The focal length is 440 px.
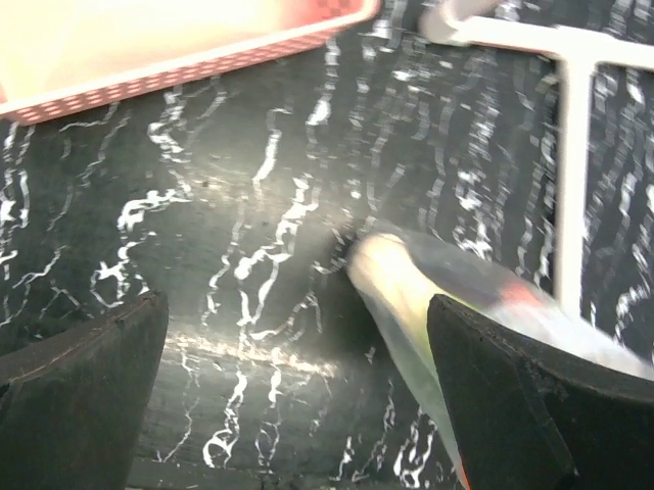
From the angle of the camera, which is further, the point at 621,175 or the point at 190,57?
the point at 621,175

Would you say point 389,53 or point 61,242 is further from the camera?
point 389,53

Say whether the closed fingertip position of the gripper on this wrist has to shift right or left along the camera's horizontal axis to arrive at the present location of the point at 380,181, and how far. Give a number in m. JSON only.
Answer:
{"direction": "right", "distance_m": 0.064}

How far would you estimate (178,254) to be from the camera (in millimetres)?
376

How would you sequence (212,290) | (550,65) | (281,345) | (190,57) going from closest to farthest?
(190,57)
(212,290)
(281,345)
(550,65)

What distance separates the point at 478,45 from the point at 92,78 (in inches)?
15.28

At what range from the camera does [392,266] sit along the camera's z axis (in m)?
0.361

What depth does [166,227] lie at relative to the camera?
0.371 metres

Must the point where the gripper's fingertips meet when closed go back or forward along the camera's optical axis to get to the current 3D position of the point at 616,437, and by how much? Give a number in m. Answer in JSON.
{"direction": "back", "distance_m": 0.086}

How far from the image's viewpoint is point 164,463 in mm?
381

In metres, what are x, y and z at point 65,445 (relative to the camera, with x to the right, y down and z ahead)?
(-0.052, 0.040, 0.083)

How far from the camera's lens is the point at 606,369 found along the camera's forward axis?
0.292 feet

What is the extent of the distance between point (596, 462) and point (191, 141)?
36.7cm

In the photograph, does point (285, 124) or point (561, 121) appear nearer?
point (285, 124)

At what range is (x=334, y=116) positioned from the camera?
0.426m

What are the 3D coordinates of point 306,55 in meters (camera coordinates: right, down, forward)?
(-0.020, -0.177, 0.412)

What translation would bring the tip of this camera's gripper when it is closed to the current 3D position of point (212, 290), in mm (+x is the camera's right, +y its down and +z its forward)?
(-92, 21, 240)

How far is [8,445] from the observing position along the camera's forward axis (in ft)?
0.220

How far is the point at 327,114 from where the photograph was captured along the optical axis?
423mm

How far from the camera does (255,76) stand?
0.395 m

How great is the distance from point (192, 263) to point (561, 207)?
16.49 inches

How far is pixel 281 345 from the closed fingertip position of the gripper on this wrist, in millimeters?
280

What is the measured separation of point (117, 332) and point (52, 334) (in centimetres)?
29.2

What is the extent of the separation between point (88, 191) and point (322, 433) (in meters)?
0.312

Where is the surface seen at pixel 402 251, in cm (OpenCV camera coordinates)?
(6.4, 0.6, 38.5)

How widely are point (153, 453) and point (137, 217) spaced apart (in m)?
0.207

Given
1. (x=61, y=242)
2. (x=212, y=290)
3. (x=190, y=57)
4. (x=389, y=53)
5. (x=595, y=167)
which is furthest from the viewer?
(x=595, y=167)
